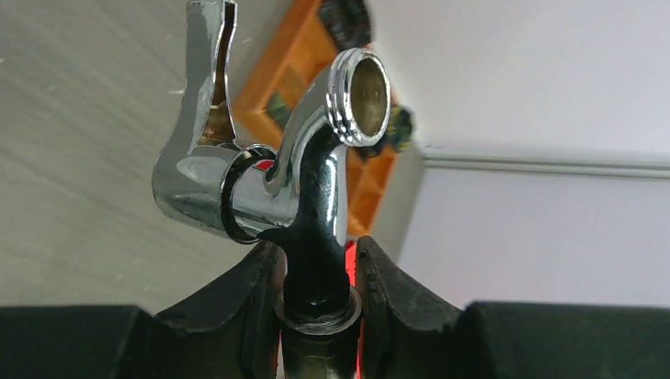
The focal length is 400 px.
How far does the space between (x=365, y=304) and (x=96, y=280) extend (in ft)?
1.209

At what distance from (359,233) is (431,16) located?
0.381 metres

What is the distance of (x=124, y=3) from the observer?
1.209 ft

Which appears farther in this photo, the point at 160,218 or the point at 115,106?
the point at 160,218

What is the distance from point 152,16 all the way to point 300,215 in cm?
38.3

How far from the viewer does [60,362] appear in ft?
0.101

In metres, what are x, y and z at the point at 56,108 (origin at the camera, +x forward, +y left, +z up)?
(0.327, 0.236, 0.068)

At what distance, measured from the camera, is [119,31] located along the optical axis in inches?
14.41

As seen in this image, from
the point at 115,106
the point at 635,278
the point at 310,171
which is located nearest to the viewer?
the point at 310,171

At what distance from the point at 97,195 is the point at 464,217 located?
792mm

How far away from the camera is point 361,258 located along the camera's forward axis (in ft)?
0.383

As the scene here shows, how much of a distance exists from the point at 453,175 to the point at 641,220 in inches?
15.38

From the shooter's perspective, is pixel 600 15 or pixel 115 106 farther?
pixel 600 15

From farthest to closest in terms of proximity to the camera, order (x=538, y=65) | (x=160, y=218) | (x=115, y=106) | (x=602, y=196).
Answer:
(x=602, y=196) → (x=538, y=65) → (x=160, y=218) → (x=115, y=106)

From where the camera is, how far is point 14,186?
1.002 ft

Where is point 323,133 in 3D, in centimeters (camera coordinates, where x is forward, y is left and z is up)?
(9.2, 0.3, 1.3)

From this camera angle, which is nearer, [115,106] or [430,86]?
[115,106]

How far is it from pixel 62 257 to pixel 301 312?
32.4 centimetres

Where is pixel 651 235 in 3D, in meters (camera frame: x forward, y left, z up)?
(0.769, -0.603, -0.088)

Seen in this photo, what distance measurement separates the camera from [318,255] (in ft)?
0.351

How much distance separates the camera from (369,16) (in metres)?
0.593

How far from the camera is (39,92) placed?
316mm

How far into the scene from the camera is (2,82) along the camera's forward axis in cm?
29.5
